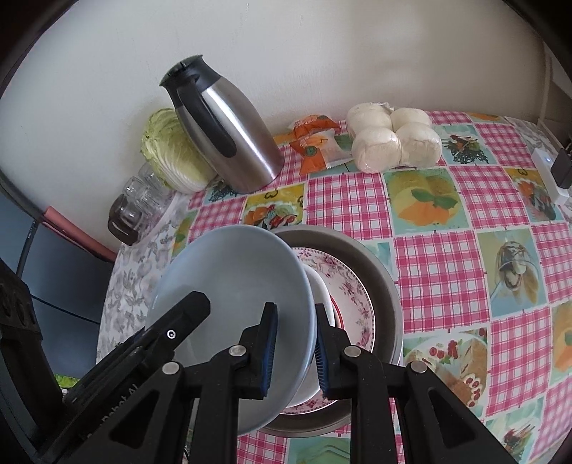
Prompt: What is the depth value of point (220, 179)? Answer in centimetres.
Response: 47.1

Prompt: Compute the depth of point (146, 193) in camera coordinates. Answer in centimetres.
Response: 43.8

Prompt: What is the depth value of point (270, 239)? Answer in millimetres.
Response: 116

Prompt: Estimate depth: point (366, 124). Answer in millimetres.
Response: 278

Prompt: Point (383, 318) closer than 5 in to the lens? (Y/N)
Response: N.

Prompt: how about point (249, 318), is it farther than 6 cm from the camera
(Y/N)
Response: Y.

